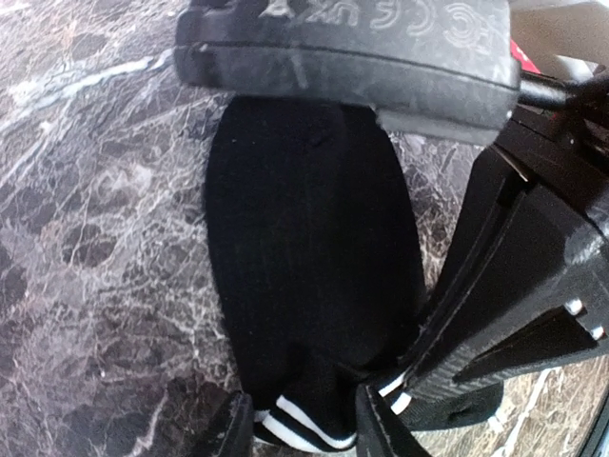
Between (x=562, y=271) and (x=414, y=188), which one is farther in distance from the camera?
(x=414, y=188)

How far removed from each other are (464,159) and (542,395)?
0.14 meters

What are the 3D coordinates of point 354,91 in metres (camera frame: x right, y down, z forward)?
(0.008, -0.018, 0.039)

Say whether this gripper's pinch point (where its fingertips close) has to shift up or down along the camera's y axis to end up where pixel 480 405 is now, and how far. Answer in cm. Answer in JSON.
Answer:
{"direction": "down", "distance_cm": 1.8}

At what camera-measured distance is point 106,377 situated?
0.09 meters

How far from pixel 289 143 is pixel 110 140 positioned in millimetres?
64

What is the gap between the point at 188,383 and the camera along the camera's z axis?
3.67 inches

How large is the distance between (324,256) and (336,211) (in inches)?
0.63

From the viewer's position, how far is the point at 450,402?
10.3cm

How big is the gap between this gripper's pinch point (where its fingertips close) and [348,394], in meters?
0.01

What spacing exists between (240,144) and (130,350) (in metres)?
0.08

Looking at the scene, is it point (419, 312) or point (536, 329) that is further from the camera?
point (419, 312)

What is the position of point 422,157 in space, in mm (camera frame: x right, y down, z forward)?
(54, -31, 130)

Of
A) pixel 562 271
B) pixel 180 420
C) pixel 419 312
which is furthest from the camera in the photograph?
pixel 419 312

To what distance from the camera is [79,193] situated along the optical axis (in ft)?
0.31

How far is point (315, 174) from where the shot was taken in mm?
110

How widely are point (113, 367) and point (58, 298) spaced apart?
0.096 feet

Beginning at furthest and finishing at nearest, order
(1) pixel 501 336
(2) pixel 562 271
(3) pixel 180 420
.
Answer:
(3) pixel 180 420
(1) pixel 501 336
(2) pixel 562 271

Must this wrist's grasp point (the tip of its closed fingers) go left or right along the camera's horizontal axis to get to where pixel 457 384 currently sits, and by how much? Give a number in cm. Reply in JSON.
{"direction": "right", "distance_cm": 4.9}

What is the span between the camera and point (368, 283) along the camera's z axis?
0.357ft

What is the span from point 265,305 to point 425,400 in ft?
0.22

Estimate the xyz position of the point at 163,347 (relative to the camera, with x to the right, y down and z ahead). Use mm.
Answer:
(-42, 37, 93)

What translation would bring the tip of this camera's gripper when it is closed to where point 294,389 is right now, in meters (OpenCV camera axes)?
(-0.003, -0.004, 0.002)

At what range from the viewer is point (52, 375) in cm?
8.1

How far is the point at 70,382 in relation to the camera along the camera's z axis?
82 millimetres

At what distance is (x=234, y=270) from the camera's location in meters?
0.10

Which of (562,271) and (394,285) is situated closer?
(562,271)
